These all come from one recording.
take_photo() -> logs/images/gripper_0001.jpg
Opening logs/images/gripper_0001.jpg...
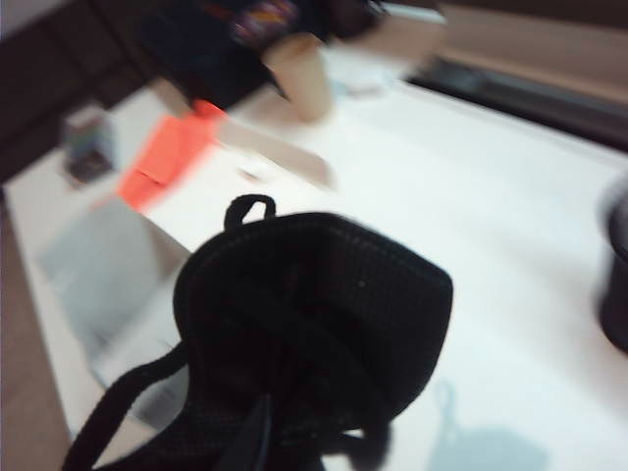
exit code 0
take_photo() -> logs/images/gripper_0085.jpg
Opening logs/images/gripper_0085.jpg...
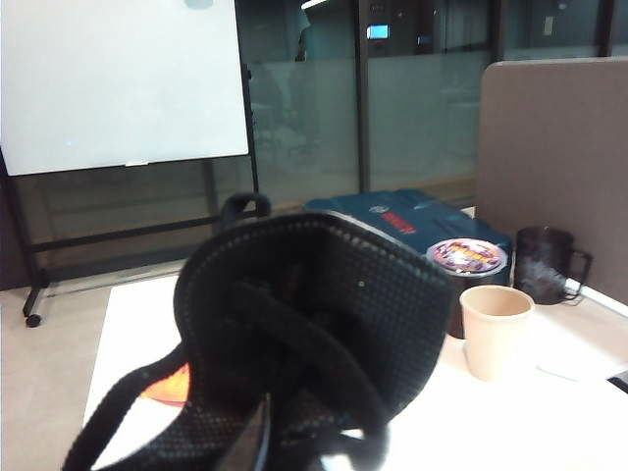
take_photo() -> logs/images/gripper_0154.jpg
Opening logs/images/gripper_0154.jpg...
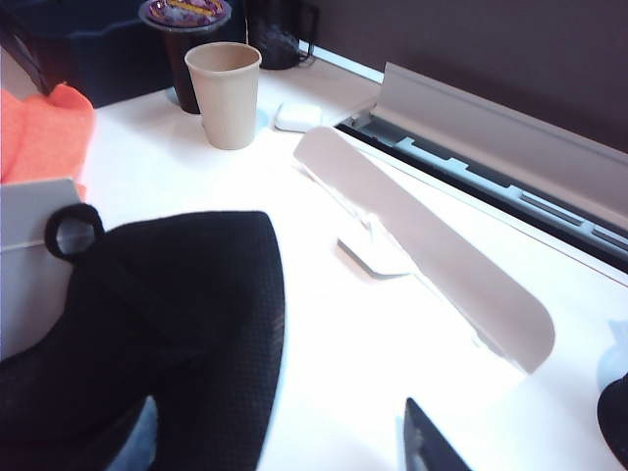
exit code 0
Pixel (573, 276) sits 37.9 cm from the camera.
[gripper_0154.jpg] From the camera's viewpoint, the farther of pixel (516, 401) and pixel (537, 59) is pixel (537, 59).
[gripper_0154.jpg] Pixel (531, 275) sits 37.7 cm from the camera.
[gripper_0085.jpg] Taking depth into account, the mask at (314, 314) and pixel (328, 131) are 269.8 cm apart.
